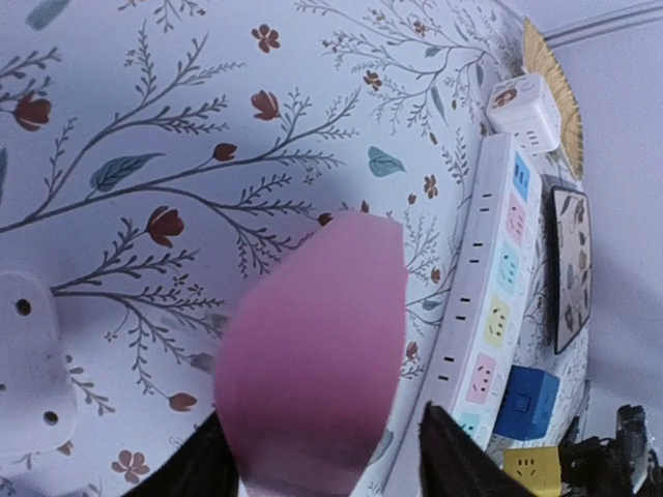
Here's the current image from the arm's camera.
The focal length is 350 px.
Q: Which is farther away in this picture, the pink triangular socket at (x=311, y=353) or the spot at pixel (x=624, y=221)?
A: The spot at pixel (x=624, y=221)
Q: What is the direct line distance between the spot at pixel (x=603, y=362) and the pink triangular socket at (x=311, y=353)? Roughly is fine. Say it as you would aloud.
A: Eighty-one centimetres
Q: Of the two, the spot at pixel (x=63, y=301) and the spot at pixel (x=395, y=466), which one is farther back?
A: The spot at pixel (x=395, y=466)
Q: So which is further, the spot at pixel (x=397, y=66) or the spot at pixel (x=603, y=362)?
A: The spot at pixel (x=603, y=362)
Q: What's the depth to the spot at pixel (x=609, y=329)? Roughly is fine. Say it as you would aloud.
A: Fifty-six centimetres
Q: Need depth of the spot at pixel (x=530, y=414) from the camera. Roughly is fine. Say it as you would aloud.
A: Twenty-two centimetres
